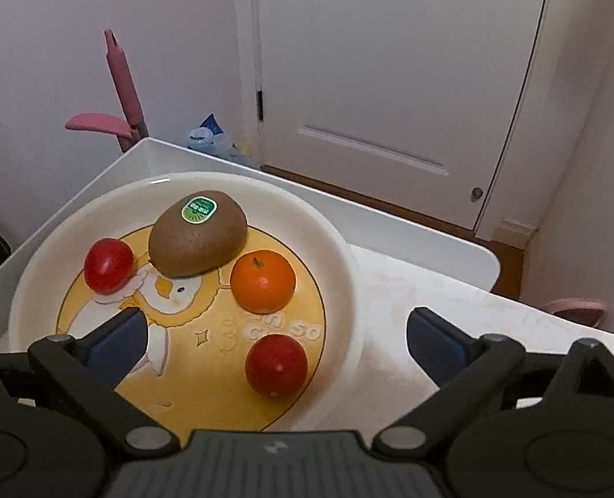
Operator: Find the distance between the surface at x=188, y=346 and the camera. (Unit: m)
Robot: 0.239m
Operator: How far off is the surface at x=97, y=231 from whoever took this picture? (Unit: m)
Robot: 0.269m
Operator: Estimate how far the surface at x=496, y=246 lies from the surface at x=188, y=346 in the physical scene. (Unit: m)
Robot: 1.295m
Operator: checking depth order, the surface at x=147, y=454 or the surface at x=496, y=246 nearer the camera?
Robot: the surface at x=147, y=454
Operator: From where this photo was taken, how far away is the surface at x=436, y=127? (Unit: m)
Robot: 1.156m
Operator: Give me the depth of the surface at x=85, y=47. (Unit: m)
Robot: 0.705m
